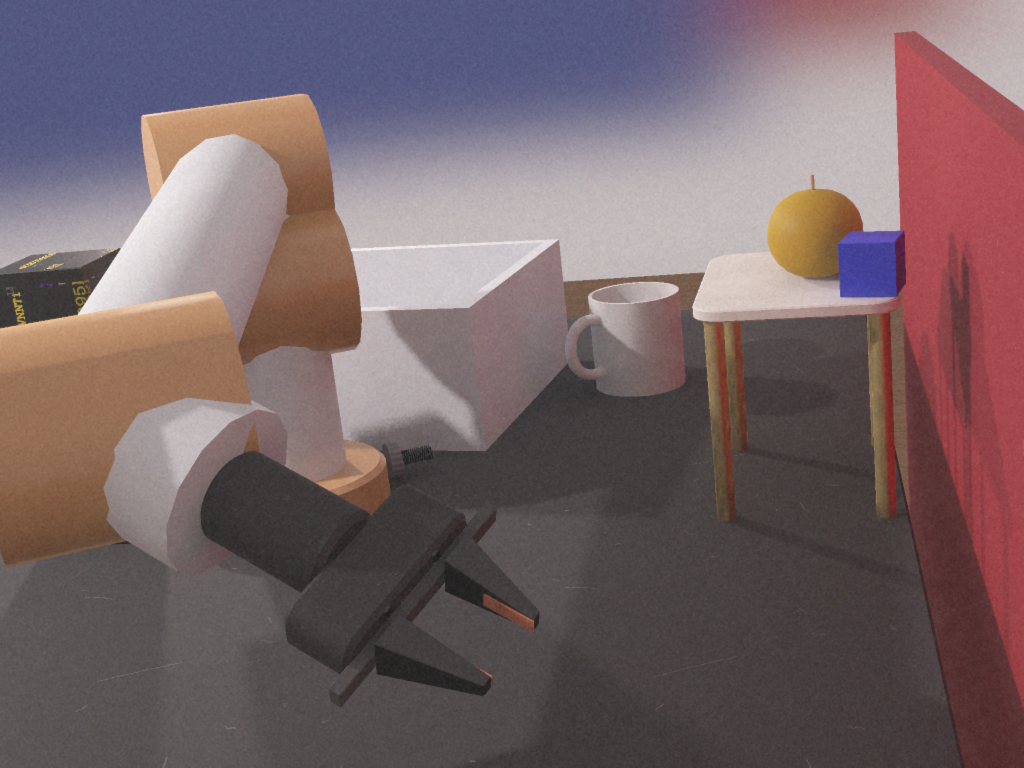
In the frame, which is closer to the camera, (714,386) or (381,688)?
(381,688)

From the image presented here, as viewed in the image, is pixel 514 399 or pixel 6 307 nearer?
pixel 6 307

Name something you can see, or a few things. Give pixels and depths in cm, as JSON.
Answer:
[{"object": "mug", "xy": [632, 339], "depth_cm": 123.5}, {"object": "block", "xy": [872, 264], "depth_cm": 89.0}]

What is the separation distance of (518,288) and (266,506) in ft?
2.15

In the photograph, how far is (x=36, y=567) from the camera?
101.3cm

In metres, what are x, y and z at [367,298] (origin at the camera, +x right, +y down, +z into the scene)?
(-0.145, -0.086, 1.422)

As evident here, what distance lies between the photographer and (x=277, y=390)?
0.99m

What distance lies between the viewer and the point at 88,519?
619 millimetres

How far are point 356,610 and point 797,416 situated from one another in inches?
25.54

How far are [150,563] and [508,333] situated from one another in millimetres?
370

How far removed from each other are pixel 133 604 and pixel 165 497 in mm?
362

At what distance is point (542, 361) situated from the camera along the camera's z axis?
1300 millimetres

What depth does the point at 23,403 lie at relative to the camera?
60.0 cm

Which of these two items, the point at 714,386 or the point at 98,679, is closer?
the point at 98,679

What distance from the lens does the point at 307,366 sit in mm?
1001

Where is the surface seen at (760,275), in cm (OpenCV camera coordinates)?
(17.3, -7.6, 98.8)

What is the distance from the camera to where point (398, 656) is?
0.57 m

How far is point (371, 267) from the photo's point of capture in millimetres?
1410
